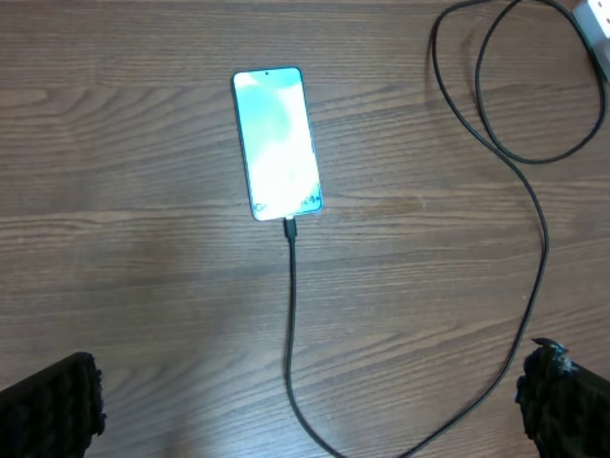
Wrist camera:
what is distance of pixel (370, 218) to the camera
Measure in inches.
18.5 inches
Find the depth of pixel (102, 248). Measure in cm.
41.1 centimeters
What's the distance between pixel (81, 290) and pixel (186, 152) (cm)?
17.4 centimeters
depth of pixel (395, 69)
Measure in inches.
18.8 inches
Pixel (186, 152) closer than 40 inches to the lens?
Yes
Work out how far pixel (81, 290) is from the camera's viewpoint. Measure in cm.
40.7 centimeters
